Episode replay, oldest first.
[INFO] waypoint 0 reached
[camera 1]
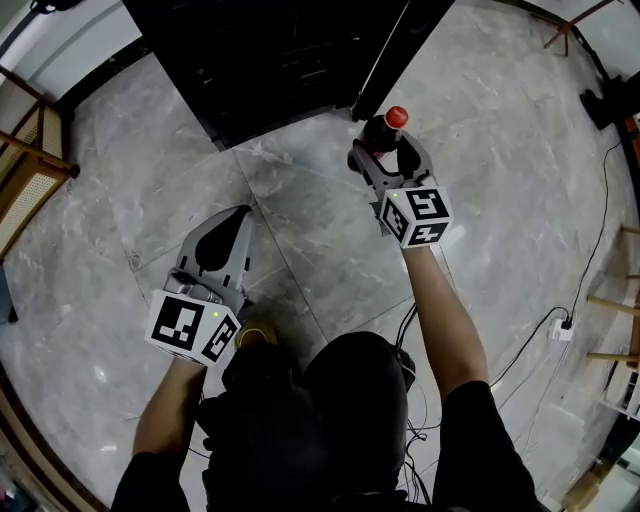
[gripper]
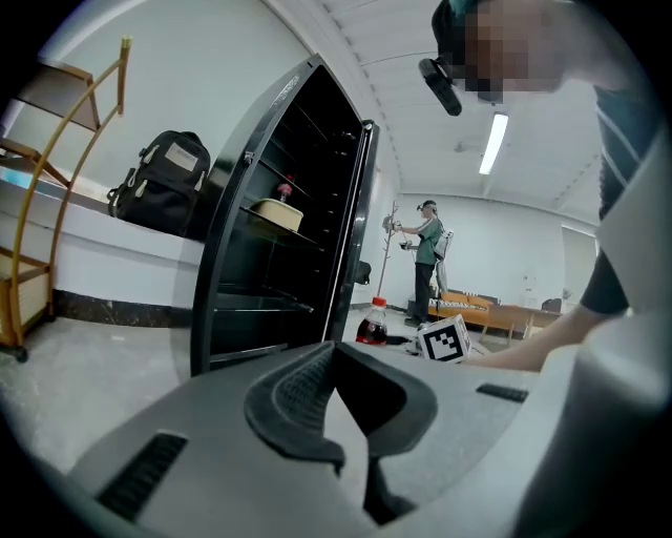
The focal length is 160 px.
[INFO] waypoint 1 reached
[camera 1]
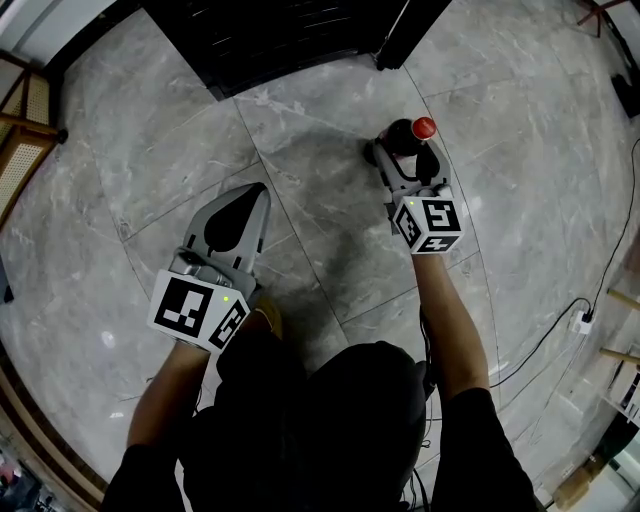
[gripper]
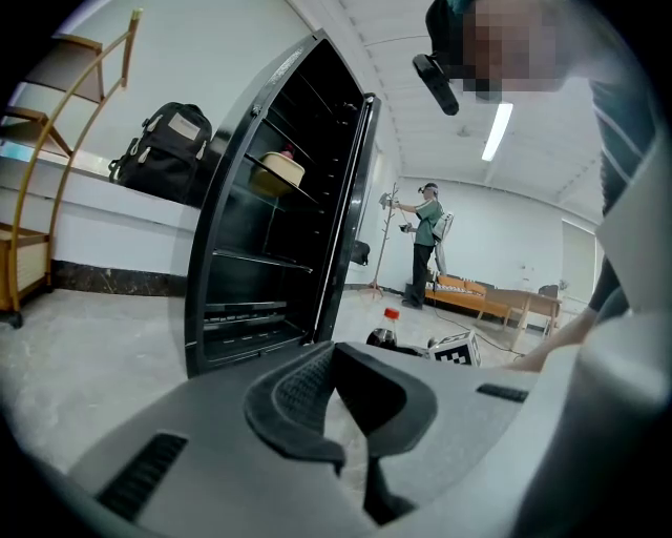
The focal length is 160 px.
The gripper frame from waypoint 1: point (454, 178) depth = 2.785 metres
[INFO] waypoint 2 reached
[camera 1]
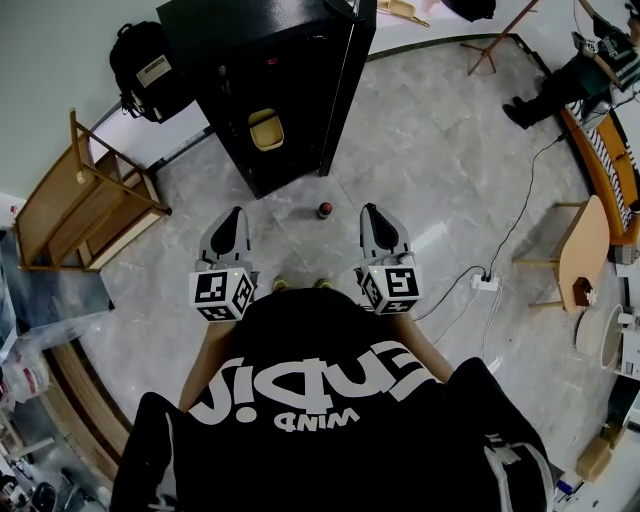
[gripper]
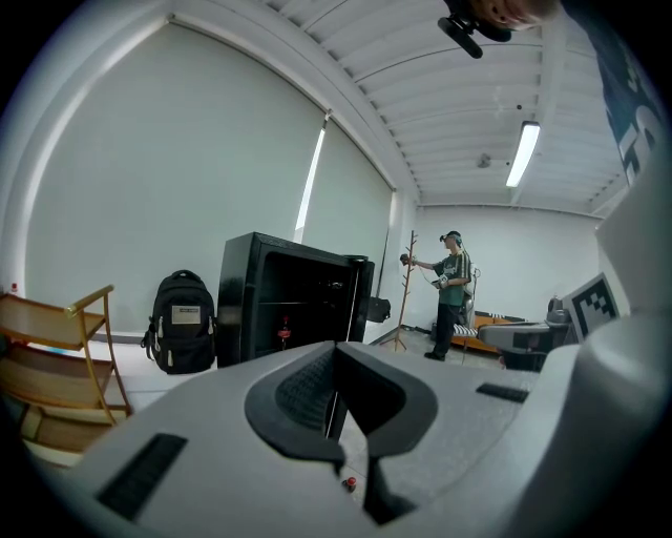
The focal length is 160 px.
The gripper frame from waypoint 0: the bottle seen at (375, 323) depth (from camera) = 0.300 metres
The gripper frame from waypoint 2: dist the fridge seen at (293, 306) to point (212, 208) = 0.728 metres
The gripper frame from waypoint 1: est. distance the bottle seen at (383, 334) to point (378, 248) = 2.894 metres
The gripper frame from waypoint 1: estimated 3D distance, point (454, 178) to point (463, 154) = 0.645 metres
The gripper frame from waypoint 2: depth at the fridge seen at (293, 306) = 0.740 metres
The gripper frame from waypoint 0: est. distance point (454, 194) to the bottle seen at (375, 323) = 4.067 metres
